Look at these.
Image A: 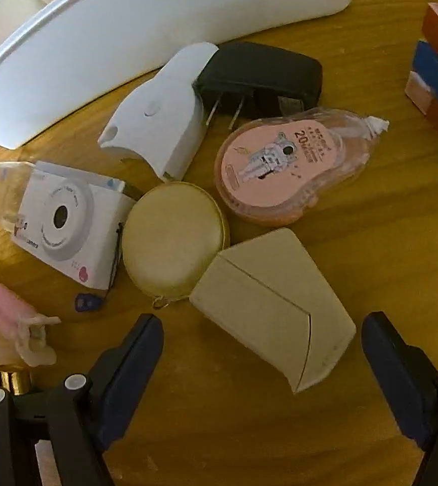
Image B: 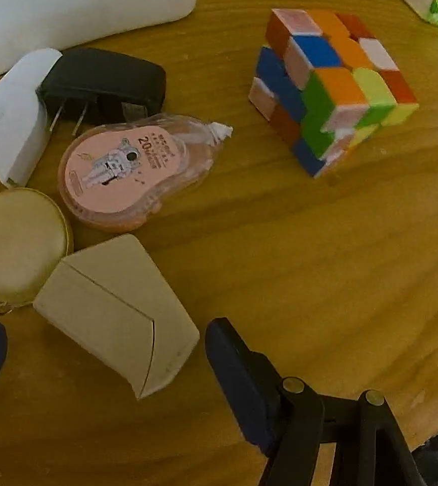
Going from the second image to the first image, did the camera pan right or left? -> left
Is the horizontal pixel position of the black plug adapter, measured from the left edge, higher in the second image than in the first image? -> no
